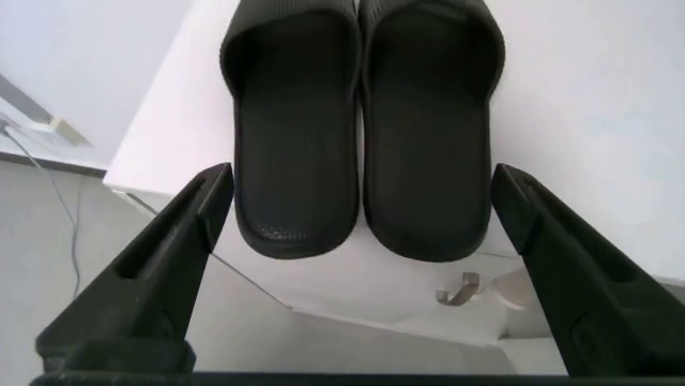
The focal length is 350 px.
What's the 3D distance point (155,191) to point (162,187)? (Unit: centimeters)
0.6 centimeters
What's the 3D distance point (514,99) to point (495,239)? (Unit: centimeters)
11.8 centimeters
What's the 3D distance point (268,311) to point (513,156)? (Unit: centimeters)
76.0 centimeters
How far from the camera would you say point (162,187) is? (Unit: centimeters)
25.2 centimeters
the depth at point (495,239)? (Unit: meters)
0.215 meters
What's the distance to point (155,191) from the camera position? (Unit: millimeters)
252 millimeters
